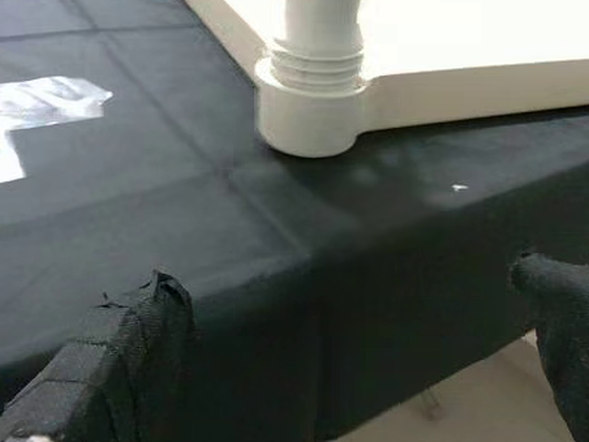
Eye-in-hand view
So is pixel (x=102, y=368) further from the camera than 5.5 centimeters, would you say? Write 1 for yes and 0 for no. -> 1
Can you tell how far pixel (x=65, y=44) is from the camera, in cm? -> approx. 31.2 centimeters
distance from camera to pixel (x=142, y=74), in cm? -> approx. 29.2 centimeters
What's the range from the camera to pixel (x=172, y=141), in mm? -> approx. 242 millimeters
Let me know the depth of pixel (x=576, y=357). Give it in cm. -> approx. 8.2 centimeters
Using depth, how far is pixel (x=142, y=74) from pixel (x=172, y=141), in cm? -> approx. 7.2 centimeters
